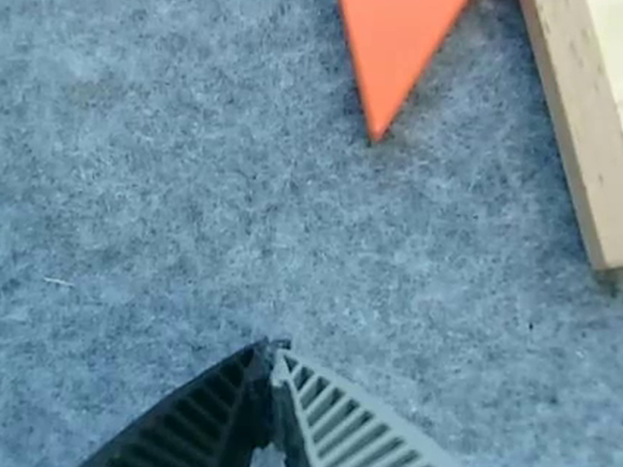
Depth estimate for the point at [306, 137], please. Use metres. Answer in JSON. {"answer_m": 0.137}
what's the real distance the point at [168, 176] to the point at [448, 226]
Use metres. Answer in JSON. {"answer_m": 0.059}
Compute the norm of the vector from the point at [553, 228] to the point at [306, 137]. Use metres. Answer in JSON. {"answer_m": 0.052}
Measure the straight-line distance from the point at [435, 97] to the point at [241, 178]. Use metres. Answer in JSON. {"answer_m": 0.043}
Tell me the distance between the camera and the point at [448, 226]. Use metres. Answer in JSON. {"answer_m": 0.132}
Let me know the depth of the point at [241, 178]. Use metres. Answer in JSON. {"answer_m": 0.137}
